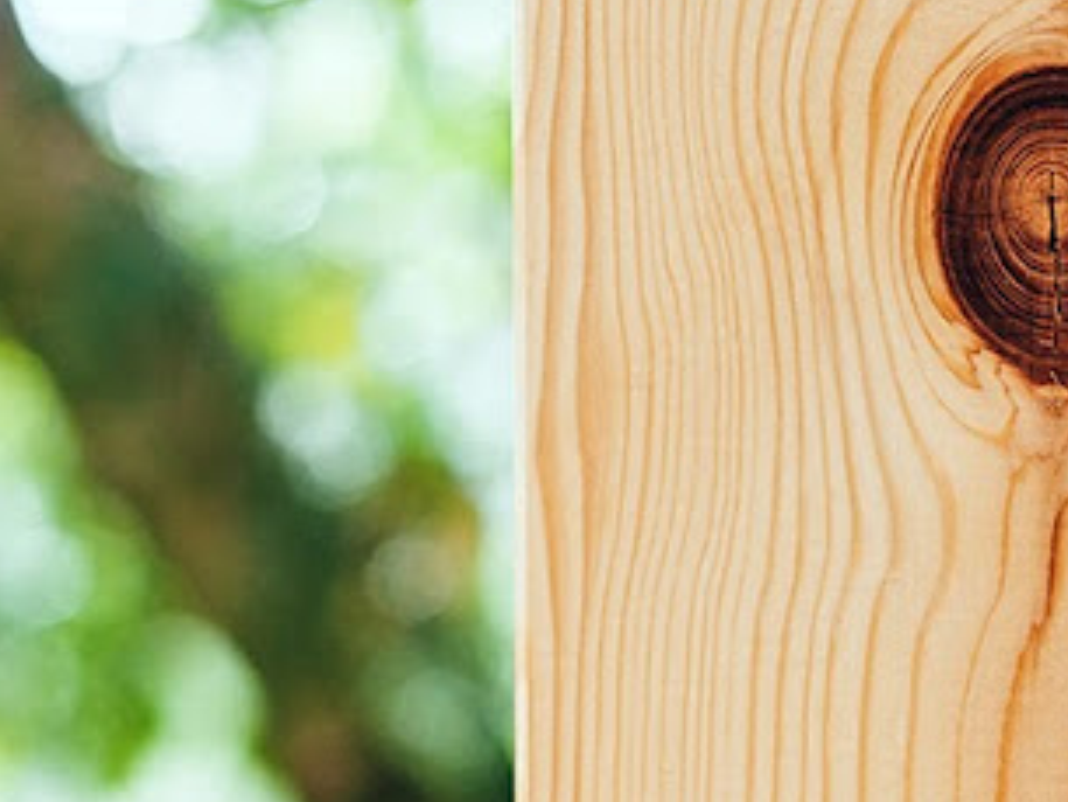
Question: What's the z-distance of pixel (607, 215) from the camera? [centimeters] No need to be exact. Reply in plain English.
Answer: In camera coordinates, pixel (607, 215) has a depth of 37 cm.

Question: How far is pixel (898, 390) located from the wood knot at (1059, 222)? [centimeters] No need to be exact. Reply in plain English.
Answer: Between pixel (898, 390) and the wood knot at (1059, 222), the distance is 2 cm.

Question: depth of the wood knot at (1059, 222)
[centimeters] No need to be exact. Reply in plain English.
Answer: The scene depth at the wood knot at (1059, 222) is 36 cm.

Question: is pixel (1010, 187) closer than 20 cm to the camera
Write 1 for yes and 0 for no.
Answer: 0

